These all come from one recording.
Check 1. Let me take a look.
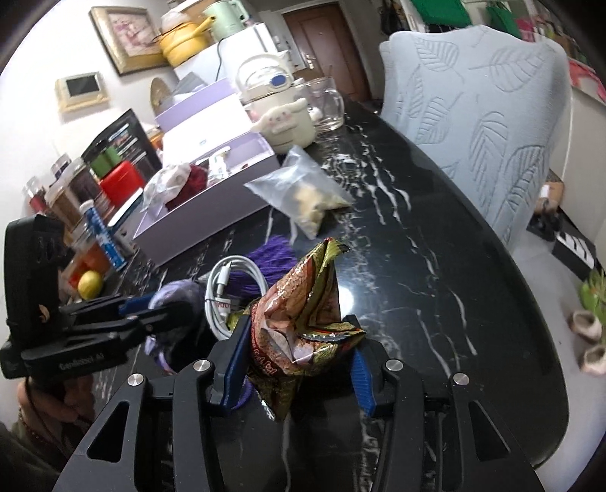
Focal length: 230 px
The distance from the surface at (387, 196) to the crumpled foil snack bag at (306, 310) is 0.173 metres.
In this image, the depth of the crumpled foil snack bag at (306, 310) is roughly 0.105 metres.
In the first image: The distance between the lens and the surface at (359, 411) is 0.109 metres.
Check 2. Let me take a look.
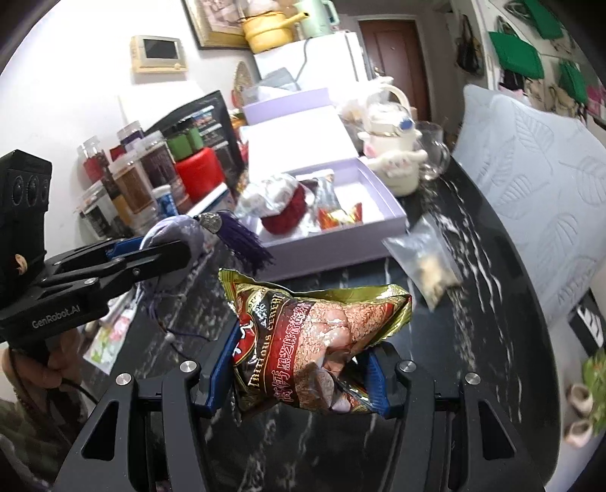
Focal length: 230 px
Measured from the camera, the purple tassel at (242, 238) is 0.181 metres away.
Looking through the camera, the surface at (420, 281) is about 0.229 metres away.
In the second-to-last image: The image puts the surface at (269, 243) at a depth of 0.229 metres.
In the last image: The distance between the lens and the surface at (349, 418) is 0.166 metres.
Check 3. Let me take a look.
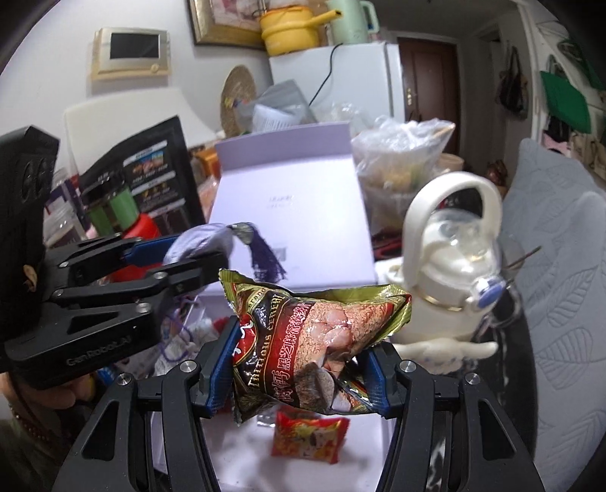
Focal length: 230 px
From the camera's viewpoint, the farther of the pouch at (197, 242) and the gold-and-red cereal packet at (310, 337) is the pouch.
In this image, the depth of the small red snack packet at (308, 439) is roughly 0.152 metres.
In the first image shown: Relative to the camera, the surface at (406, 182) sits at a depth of 0.230 metres.
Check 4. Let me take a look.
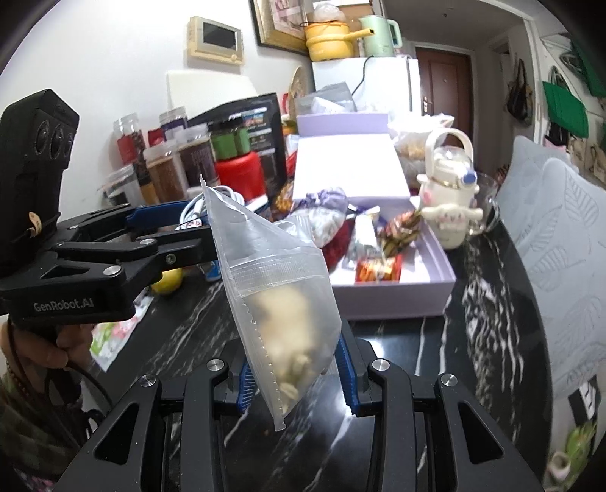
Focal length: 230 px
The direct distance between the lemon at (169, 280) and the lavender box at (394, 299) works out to 0.329 metres.
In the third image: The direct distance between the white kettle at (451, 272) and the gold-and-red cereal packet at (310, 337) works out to 0.111 metres.
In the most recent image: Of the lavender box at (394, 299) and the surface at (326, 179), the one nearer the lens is the lavender box at (394, 299).
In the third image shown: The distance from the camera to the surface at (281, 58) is 0.667 metres.
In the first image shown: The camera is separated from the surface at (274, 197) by 0.224 metres.
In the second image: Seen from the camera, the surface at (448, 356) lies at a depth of 0.177 metres.
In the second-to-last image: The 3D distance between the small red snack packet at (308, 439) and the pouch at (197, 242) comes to 0.176 metres.
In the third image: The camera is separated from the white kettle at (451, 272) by 0.132 metres.
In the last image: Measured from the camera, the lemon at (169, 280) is 0.333 metres away.
